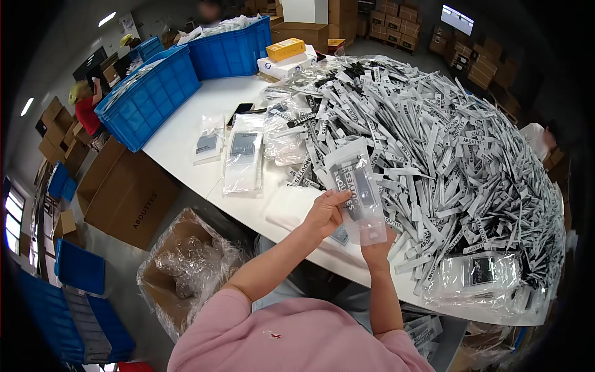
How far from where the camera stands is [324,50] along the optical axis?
6.763ft

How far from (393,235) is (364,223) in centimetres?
6.6

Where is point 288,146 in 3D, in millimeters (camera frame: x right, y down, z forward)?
(-18, -118, 576)

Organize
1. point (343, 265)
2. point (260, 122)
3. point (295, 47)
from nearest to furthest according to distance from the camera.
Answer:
point (343, 265), point (260, 122), point (295, 47)

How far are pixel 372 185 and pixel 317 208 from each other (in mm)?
113

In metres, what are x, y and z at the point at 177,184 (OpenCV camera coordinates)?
(-0.915, -0.003, 1.294)

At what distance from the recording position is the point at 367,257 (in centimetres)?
34.1

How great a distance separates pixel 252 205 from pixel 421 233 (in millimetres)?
508

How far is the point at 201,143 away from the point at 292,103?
0.39 m

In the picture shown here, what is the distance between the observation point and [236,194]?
578 millimetres

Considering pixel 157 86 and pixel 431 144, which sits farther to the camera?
pixel 157 86

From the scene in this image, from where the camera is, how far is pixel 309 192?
53.9 centimetres

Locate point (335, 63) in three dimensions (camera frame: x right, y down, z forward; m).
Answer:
(0.218, -0.650, 0.850)

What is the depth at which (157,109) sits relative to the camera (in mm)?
786

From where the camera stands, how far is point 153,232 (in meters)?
1.24

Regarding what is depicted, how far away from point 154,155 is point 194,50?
29.00 inches

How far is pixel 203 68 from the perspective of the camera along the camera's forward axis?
38.01 inches

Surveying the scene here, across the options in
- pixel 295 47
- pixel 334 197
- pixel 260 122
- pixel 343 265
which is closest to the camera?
pixel 334 197

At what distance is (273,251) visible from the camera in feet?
1.11

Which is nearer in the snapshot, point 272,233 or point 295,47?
point 272,233

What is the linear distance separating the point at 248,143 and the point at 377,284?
0.56 meters

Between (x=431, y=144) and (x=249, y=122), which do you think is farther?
(x=249, y=122)

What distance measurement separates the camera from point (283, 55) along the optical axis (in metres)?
0.85
